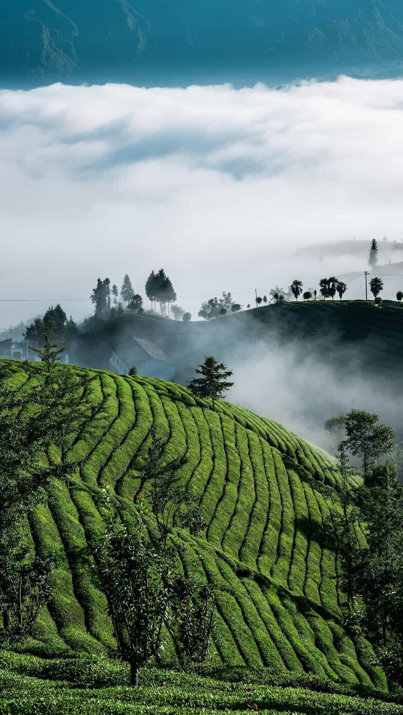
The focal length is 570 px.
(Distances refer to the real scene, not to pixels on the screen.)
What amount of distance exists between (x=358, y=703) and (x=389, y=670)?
7634 millimetres

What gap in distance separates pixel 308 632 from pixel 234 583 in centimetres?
690

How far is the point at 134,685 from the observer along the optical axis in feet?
75.6

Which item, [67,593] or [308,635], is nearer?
[67,593]

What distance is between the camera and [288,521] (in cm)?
6954

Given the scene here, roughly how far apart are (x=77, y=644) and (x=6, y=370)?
15.6 metres

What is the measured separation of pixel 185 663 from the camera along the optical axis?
1215 inches

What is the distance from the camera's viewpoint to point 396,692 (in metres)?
30.6

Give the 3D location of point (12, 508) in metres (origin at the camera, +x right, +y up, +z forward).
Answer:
(-9.27, -7.41, 28.29)

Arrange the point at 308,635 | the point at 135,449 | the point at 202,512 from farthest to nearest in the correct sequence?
the point at 135,449, the point at 202,512, the point at 308,635

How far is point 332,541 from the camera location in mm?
70109

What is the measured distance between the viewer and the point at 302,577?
58.8 metres

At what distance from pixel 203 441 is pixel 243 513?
15.8 metres

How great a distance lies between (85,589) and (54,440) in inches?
618

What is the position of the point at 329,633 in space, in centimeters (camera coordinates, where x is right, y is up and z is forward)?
(1061, -2299, 4831)

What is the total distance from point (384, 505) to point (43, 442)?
36419mm

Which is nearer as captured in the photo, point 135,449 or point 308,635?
point 308,635

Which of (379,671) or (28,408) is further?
(28,408)

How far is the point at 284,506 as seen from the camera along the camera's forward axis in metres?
73.0

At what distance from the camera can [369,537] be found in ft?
199

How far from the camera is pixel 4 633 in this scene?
3042cm

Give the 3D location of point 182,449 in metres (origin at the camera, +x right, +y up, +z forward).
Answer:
(-2.52, -12.04, 74.78)

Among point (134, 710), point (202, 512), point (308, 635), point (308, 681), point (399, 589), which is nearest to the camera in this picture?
point (134, 710)
